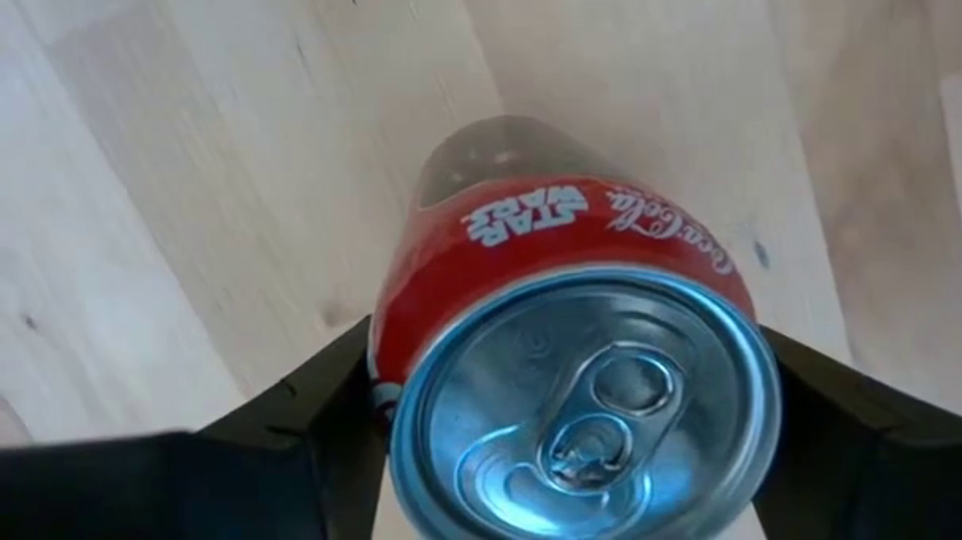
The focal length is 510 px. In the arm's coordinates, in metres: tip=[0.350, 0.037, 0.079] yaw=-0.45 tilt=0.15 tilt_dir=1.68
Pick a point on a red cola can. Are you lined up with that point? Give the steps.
Red cola can: pixel (573, 364)
Going straight down, the gripper lands at: (555, 338)
Gap right in the picture ≈ 0.001 m
Gap up in the picture ≈ 0.008 m (measured in the arm's xy plane; from this camera angle, the point appears below the landing spot)
Picture right, in the arm's axes = (cos(yaw), sin(yaw)) = (cos(-0.45), sin(-0.45)) = (0.900, -0.435)
Picture up, in the arm's axes = (-sin(yaw), cos(yaw)) = (0.435, 0.900)
Move = gap right × picture right + gap up × picture up = 0.001 × (0.900, -0.435) + 0.008 × (0.435, 0.900) = (0.004, 0.007) m
Target = tip + move = (0.350, 0.037) + (0.004, 0.007) = (0.354, 0.044) m
Length of the move = √(0.004² + 0.007²) = 0.008 m
Lined up (within 0.02 m)? 0.008 < 0.02, so yes
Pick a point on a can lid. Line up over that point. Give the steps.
Can lid: pixel (588, 418)
Going straight down, the gripper lands at: (555, 338)
Gap right in the picture ≈ 0.004 m
Gap up in the picture ≈ 0.000 m
Picture right, in the arm's axes = (cos(yaw), sin(yaw)) = (cos(-0.45), sin(-0.45)) = (0.900, -0.435)
Picture up, in the arm's axes = (-sin(yaw), cos(yaw)) = (0.435, 0.900)
Move = gap right × picture right + gap up × picture up = 0.004 × (0.900, -0.435) + 0.000 × (0.435, 0.900) = (0.004, -0.002) m
Target = tip + move = (0.350, 0.037) + (0.004, -0.002) = (0.354, 0.035) m
Length of the move = √(0.004² + (-0.002)²) = 0.004 m
Lined up already (within 0.02 m)? 0.004 < 0.02, so yes
